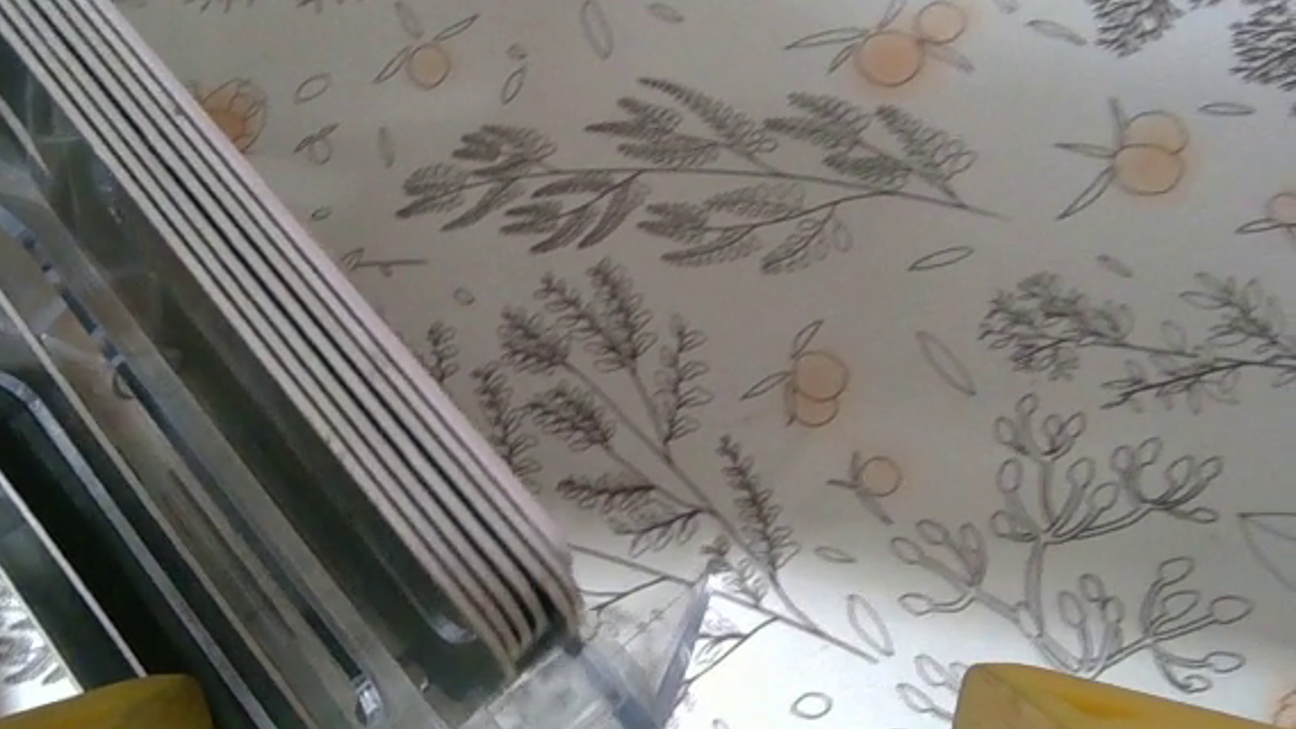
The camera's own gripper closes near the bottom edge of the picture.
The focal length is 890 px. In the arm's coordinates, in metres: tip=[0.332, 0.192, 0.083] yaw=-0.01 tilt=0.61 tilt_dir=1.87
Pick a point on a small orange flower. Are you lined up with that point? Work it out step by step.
Small orange flower: at (235, 105)
Where the gripper would land if it went straight down: (660, 623)
Offset right in the picture ≈ -0.087 m
Offset up in the picture ≈ 0.107 m
Picture right, in the arm's axes = (cos(yaw), sin(yaw)) = (cos(-0.01), sin(-0.01)) = (1.000, -0.010)
Picture up, in the arm's axes = (-sin(yaw), cos(yaw)) = (0.010, 1.000)
Move = offset right × picture right + offset up × picture up = -0.087 × (1.000, -0.010) + 0.107 × (0.010, 1.000) = (-0.086, 0.108) m
Target = tip + move = (0.332, 0.192) + (-0.086, 0.108) = (0.246, 0.300) m
Length of the move = √((-0.086)² + 0.108²) = 0.138 m
Lined up (within 0.02 m)? 0.138 ≥ 0.02, so no
